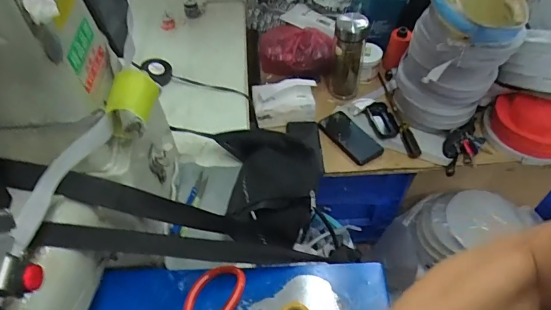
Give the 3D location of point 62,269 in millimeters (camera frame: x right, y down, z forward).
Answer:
(-176, 95, 332)

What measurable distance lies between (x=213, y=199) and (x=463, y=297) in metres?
0.332

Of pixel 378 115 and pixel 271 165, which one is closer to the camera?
pixel 271 165

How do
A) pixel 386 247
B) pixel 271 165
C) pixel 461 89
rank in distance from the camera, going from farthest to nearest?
1. pixel 386 247
2. pixel 461 89
3. pixel 271 165

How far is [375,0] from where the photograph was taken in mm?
1209

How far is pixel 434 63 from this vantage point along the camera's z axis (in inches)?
34.17

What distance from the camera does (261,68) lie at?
3.649ft

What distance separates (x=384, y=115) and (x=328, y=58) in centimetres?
20.4

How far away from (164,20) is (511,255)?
74.3 cm

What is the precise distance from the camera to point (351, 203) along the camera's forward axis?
1097 millimetres

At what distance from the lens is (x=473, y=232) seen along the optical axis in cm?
102.6

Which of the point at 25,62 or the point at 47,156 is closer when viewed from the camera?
the point at 25,62

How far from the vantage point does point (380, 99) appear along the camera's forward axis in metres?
1.032

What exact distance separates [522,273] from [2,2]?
42.1 cm

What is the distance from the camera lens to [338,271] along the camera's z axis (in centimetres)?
44.2

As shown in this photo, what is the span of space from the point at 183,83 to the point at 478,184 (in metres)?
0.827

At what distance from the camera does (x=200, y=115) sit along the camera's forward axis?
2.182 ft

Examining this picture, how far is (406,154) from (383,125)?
0.394ft

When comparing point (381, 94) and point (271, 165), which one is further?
point (381, 94)

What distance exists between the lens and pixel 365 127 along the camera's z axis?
998 millimetres

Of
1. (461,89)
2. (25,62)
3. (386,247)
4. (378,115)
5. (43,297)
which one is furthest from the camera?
(386,247)

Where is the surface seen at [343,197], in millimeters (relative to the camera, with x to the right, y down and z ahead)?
(181, 113, 1070)

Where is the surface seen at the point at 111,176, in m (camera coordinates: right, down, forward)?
(-0.154, 0.020, 0.378)
